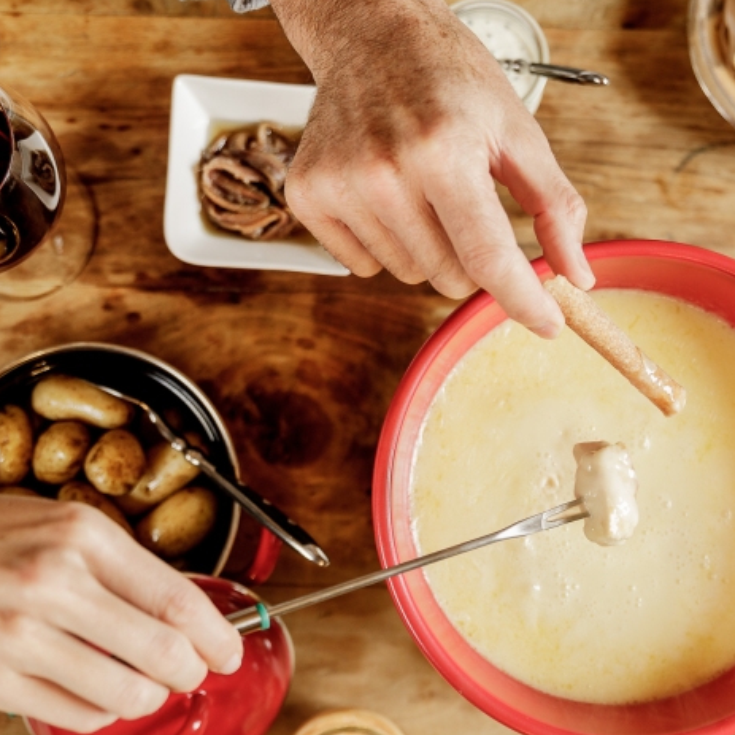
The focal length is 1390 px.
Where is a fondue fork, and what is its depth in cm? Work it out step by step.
Location: (337, 591)
Edges: (234, 626), (588, 511)
Size in pixels = √((588 − 234)² + (626 − 511)²) = 372 px
Physical size ≈ 15.7 cm
Distance from the camera = focal length × physical size / size in pixels = 1390 × 15.7 / 372 = 58.7 cm
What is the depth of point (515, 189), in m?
0.57
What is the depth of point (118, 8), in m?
0.75
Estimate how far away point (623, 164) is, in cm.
75.1
